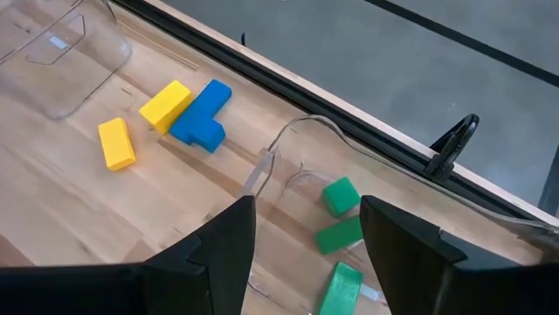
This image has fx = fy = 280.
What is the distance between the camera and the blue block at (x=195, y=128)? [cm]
33.1
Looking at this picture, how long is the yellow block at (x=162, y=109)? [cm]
6.0
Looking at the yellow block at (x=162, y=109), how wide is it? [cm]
3.5
